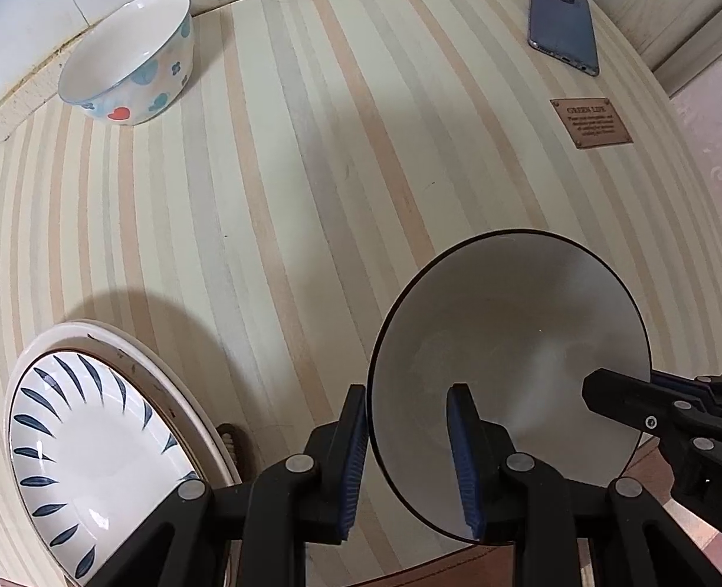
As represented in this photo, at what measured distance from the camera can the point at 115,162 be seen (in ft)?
0.695

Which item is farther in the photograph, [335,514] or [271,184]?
[271,184]

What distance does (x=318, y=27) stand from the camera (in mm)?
230

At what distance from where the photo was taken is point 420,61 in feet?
0.740

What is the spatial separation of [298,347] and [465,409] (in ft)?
0.391

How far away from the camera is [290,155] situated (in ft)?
0.697

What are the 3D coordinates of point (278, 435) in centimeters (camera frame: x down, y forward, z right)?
(7.9, 19.1, -4.9)

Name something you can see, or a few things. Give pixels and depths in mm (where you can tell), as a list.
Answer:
- striped desk [298, 181]: 210 mm
- white plate [85, 446]
- white bowl [521, 334]
- larger cream plate [127, 346]: 156 mm

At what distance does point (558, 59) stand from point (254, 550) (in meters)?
0.360

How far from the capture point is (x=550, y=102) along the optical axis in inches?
8.79

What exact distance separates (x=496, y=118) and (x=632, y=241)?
0.444ft

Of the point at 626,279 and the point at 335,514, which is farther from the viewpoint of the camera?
the point at 626,279

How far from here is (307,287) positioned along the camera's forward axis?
0.661 ft

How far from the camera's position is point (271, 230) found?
206 mm

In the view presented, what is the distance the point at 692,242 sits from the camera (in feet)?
0.685

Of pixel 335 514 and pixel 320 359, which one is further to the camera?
pixel 320 359

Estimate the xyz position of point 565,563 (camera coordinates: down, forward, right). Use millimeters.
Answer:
(47, 41, 33)

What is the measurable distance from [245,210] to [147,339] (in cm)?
10.0
